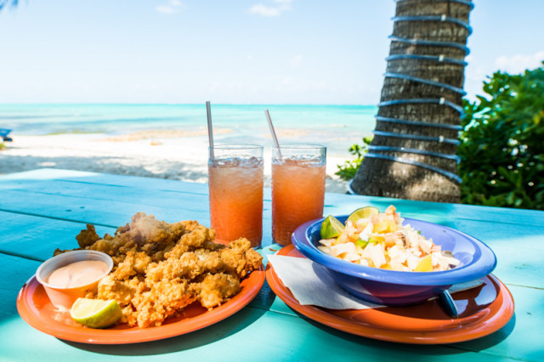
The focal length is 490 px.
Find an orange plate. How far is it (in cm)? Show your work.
Position in the image: (126, 334)
Edges: (25, 320), (257, 293)
Span in pixels = sqrt((257 - 25)^2 + (320 - 293)^2) = 234 px
Actual span ≈ 23.0 cm
Depth = focal length * actual span / span in pixels = 490 * 23.0 / 234 = 48.2 cm
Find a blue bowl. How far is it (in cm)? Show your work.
Position in the image: (400, 280)
Edges: (295, 246), (494, 267)
Span in pixels = sqrt((494 - 295)^2 + (267 - 246)^2) = 200 px
Actual span ≈ 20.2 cm
Depth = focal length * actual span / span in pixels = 490 * 20.2 / 200 = 49.5 cm
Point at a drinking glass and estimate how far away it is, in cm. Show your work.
Position in the image: (236, 192)
Edges: (234, 144), (238, 238)
Span in pixels = sqrt((238 - 234)^2 + (238 - 144)^2) = 94 px
Actual span ≈ 13.6 cm
Depth = focal length * actual span / span in pixels = 490 * 13.6 / 94 = 70.9 cm
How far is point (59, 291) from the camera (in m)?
0.48
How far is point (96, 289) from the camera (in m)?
0.50
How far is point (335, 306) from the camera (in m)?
0.51
